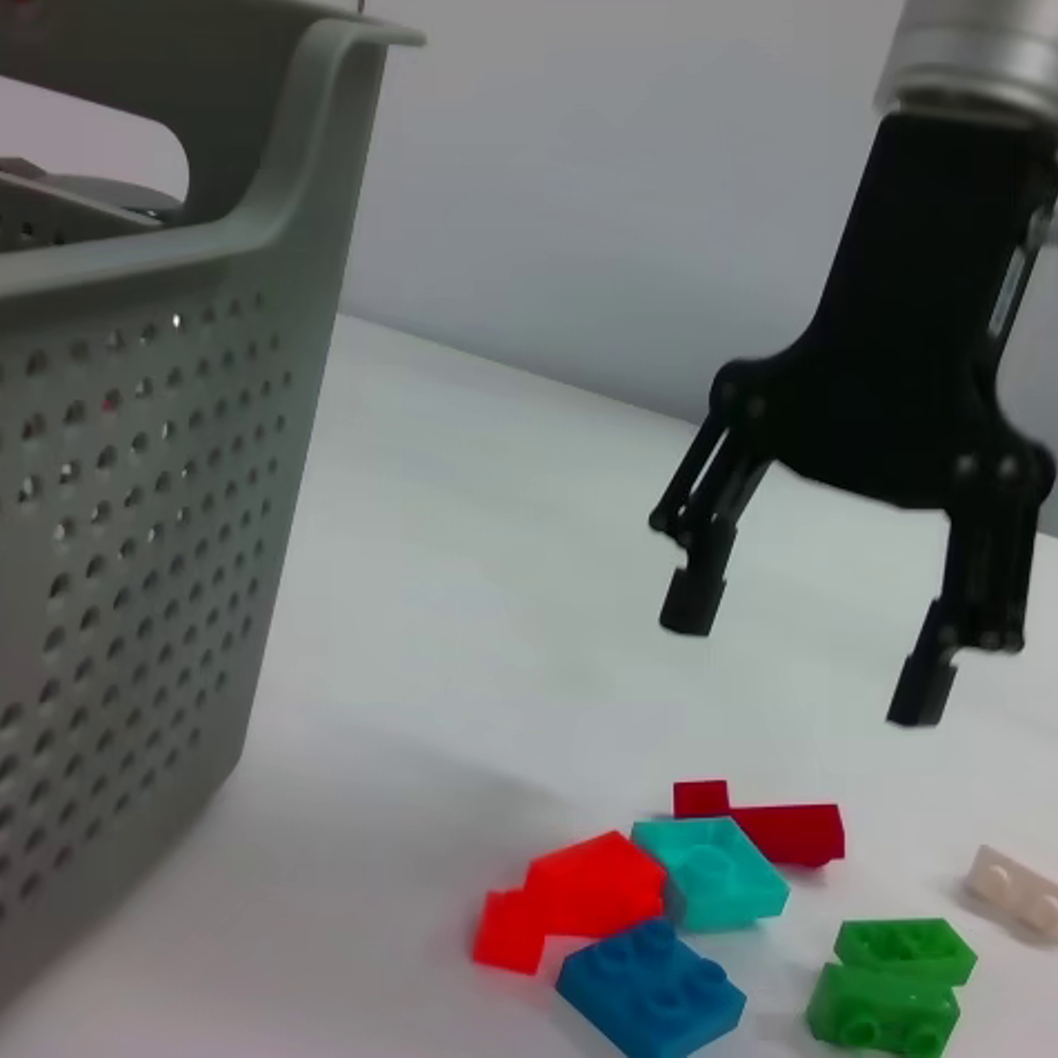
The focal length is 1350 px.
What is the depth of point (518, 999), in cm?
31.0
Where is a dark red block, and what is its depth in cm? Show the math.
Pixel: (790, 832)
Endpoints: (674, 807), (846, 843)
Apparent span = √((846 − 674)² + (843 − 807)²) = 176 px
True span ≈ 4.9 cm
Depth = focal length × true span / apparent span = 1350 × 4.9 / 176 = 37.6 cm
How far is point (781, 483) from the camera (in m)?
0.728
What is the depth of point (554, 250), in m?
0.824
